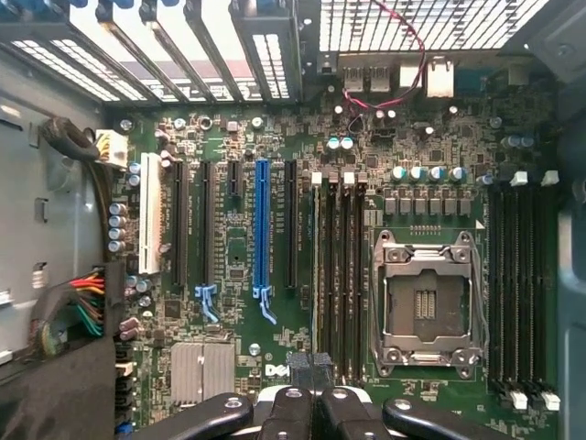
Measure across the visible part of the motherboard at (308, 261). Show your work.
Real size ~ 30.8 cm
Opposite edges: (126, 263), (556, 259)
Size in pixels = sqrt((556 - 126)**2 + (263 - 259)**2) = 430 px
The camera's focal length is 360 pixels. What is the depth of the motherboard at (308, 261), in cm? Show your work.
Distance from the camera = focal length * real size / size in pixels = 360 * 30.8 / 430 = 25.8 cm
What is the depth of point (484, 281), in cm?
25.4
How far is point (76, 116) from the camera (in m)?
0.242
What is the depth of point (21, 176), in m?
0.198
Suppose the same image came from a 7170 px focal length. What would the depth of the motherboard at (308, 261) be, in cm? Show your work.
Distance from the camera = focal length * real size / size in pixels = 7170 * 30.8 / 430 = 513.6 cm
